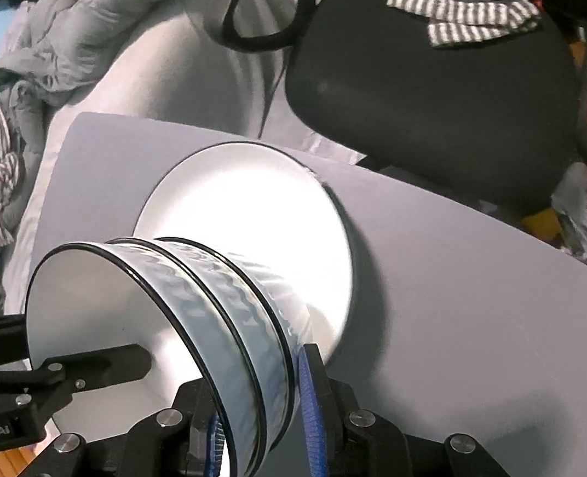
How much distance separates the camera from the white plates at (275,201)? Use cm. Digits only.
21.6
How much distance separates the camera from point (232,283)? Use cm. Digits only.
11.4
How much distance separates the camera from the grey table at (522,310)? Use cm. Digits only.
17.7
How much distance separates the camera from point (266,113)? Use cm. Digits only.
107.3
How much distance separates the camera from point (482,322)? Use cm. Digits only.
18.8
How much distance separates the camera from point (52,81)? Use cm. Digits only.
75.3
